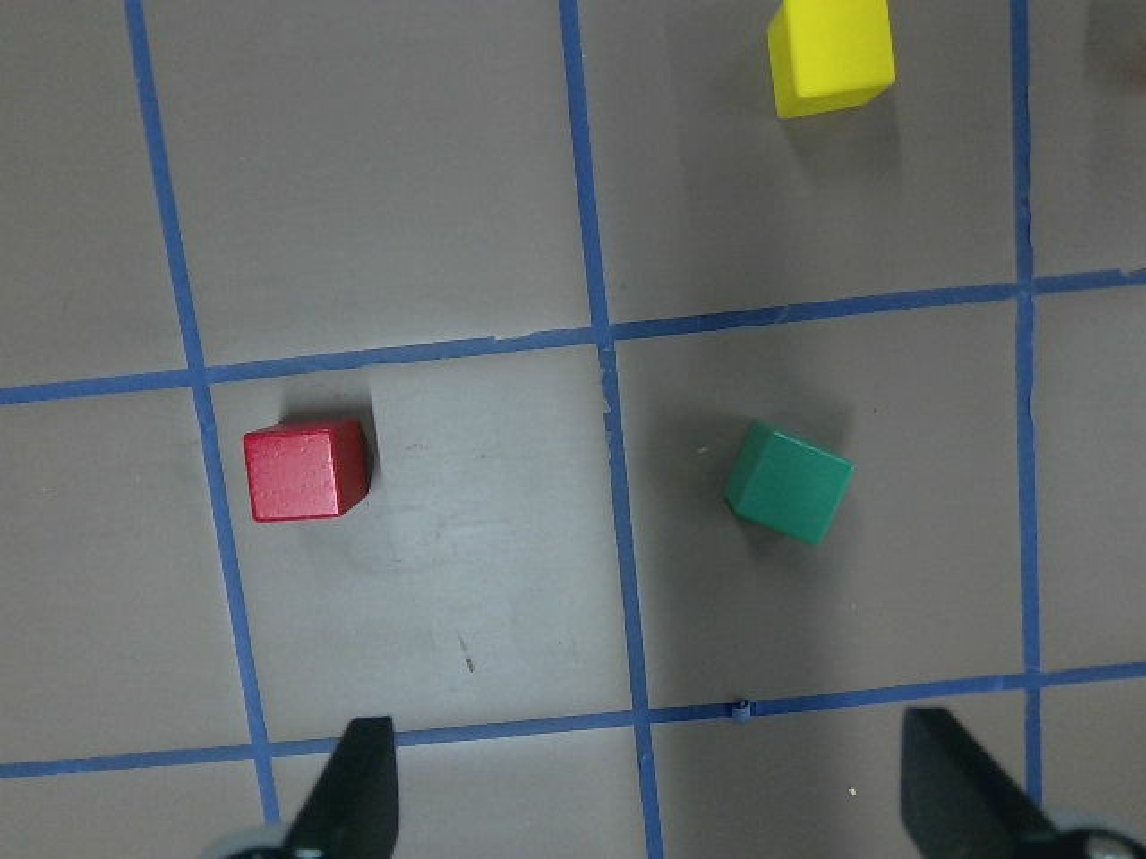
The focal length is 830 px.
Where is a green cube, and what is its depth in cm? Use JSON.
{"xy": [785, 487], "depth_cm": 44.1}
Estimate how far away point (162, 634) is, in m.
0.513
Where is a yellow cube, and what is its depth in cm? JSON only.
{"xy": [829, 45], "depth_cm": 40.9}
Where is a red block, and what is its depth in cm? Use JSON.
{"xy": [305, 466], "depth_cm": 44.4}
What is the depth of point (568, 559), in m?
0.501
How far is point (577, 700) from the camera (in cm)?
51.5
